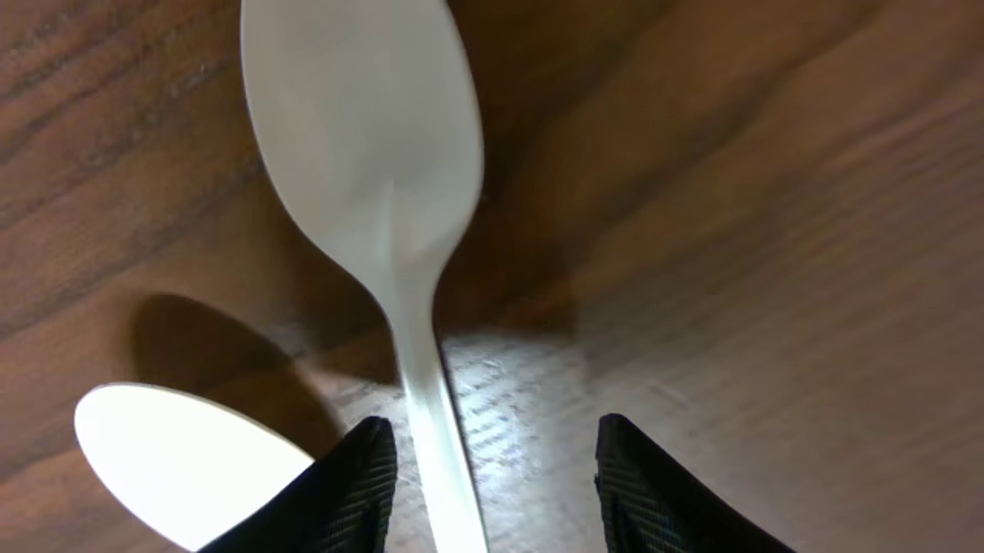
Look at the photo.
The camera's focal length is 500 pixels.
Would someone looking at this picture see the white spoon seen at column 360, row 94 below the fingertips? No.
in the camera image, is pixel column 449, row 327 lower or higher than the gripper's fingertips Pixel column 449, row 327 is higher in the camera image.
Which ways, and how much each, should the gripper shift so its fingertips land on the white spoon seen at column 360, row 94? Estimate: 2.2 cm to the left, 6.4 cm up and 1.9 cm forward.
